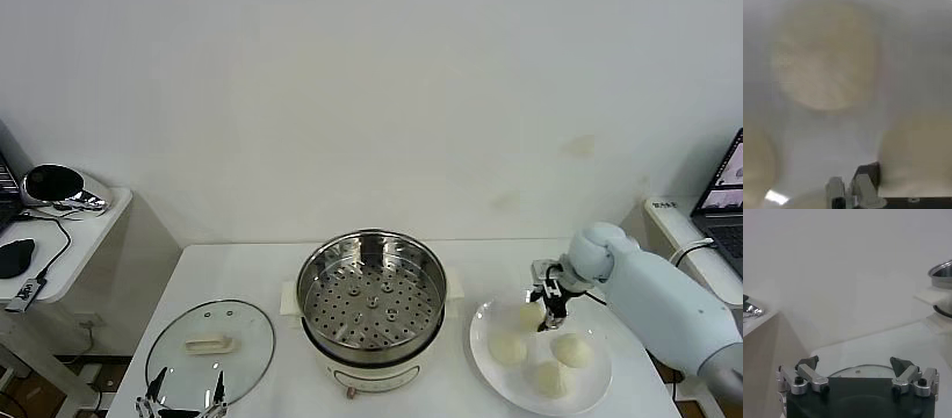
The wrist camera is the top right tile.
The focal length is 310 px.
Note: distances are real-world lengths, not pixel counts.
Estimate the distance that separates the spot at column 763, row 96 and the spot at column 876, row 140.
9.1 cm
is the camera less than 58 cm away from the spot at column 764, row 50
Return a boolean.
true
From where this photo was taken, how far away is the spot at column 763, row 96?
24.6 cm
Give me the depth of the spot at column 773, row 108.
24.6 cm
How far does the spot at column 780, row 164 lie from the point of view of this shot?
24.9 cm
